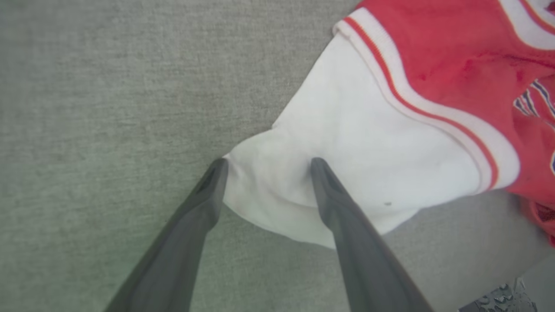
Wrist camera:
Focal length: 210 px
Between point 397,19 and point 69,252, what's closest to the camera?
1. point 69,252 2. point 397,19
1.
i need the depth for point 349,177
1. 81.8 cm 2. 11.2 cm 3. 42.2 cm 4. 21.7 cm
2.
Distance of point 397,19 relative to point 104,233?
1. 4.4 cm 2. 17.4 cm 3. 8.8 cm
2.
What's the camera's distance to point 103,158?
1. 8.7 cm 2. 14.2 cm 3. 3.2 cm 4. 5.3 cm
1.
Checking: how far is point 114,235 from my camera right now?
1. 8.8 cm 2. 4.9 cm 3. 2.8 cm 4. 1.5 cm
1.
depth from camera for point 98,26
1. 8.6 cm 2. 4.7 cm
1.
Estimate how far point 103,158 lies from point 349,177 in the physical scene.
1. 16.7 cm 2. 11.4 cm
2.
